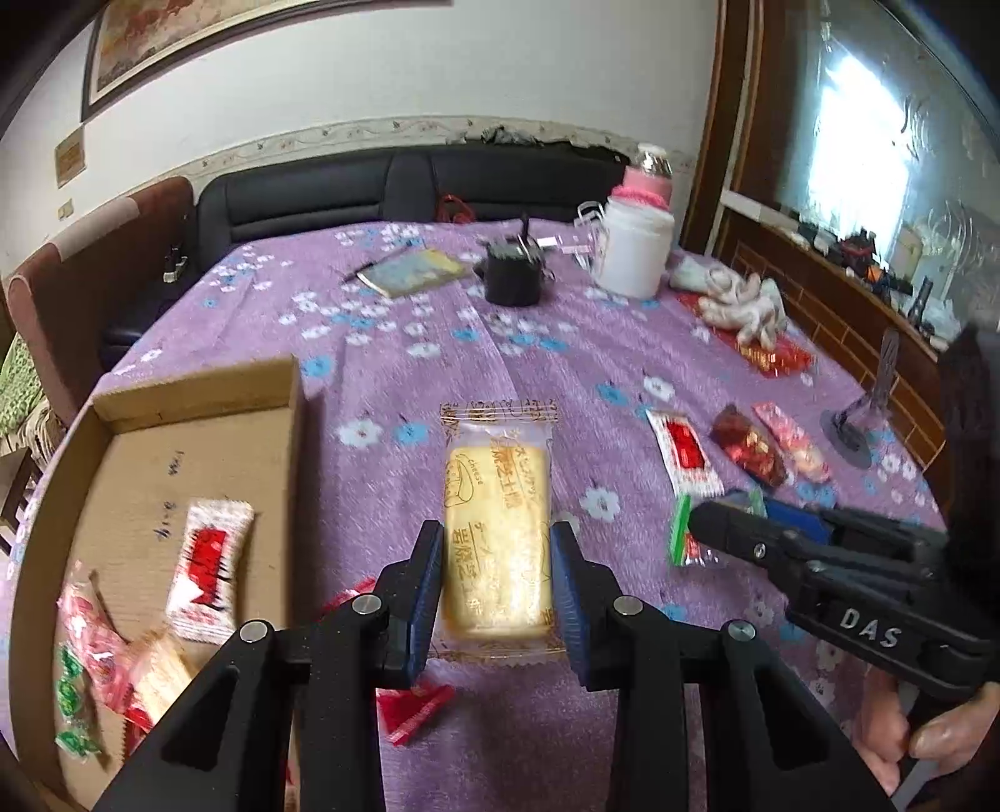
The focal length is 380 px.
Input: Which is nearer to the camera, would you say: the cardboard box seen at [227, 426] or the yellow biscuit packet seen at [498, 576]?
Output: the yellow biscuit packet
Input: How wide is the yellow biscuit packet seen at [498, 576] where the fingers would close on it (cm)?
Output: about 3.3 centimetres
